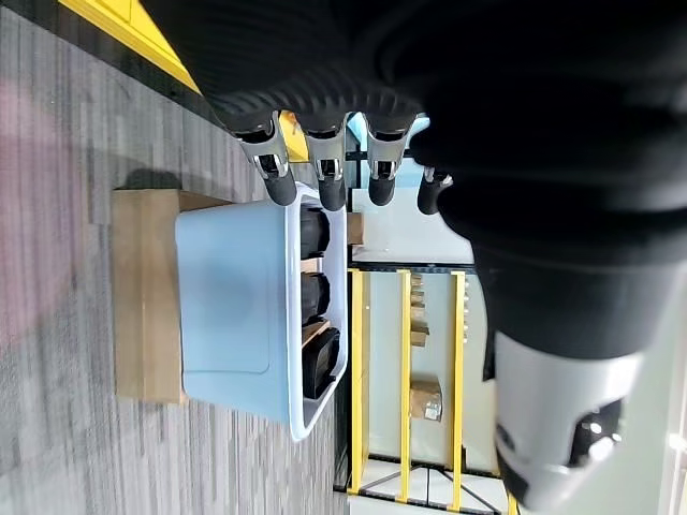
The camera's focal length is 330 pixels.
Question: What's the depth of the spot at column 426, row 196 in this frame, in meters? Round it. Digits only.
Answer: 0.18

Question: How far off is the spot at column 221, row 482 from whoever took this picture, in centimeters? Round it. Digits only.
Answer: 100

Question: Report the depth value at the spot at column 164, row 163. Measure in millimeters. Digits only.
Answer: 763

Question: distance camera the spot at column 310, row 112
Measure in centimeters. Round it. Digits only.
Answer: 10

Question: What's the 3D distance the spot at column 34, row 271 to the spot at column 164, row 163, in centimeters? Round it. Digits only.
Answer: 35

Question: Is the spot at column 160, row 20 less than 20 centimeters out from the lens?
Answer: Yep

